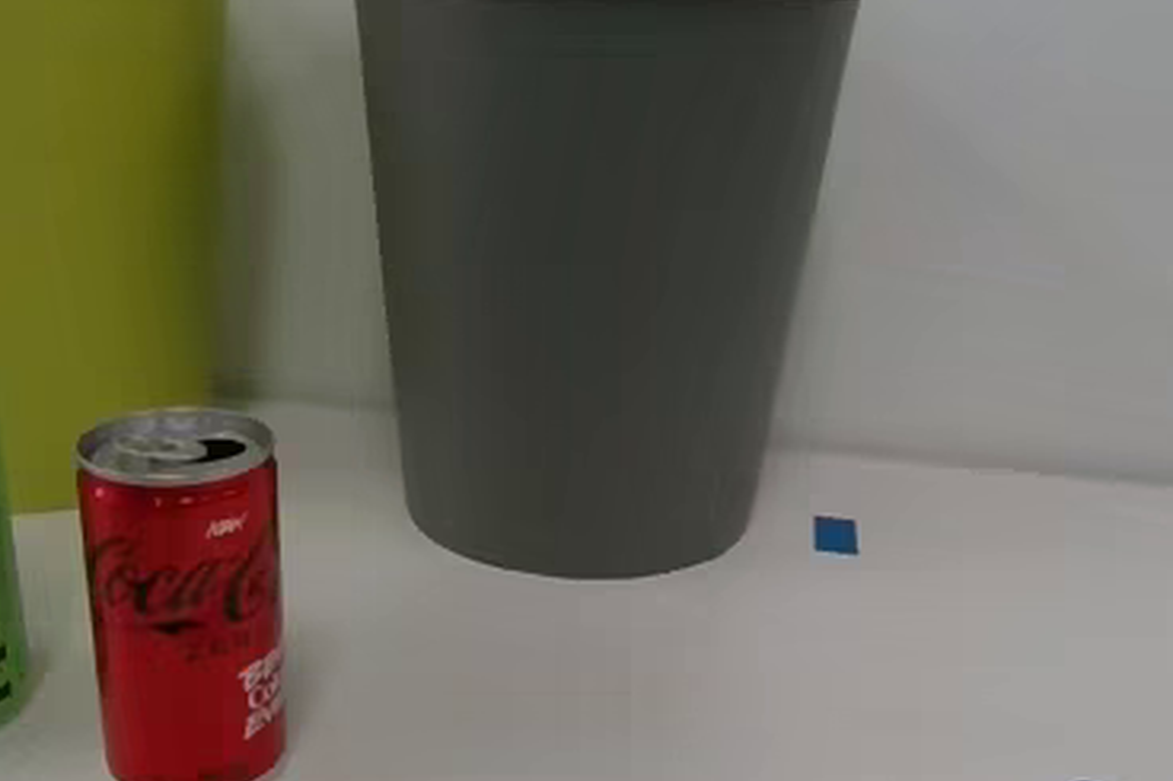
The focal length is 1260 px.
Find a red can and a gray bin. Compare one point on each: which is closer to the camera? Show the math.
Red can: at (183, 543), depth ≈ 32.5 cm
Gray bin: at (591, 259), depth ≈ 45.5 cm
Compare the depths: 32.5 < 45.5
Closer: red can
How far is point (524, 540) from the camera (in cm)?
50.9
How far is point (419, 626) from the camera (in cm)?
47.0
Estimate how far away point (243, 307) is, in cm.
67.3
